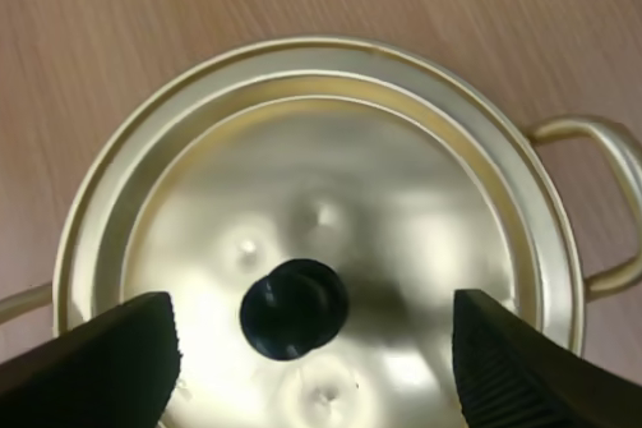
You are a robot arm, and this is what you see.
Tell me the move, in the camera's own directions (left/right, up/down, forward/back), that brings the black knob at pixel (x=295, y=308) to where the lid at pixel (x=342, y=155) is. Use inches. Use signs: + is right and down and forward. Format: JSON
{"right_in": 0.4, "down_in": -1.7, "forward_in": 1.4}

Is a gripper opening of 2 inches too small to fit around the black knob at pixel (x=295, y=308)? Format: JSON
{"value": false}

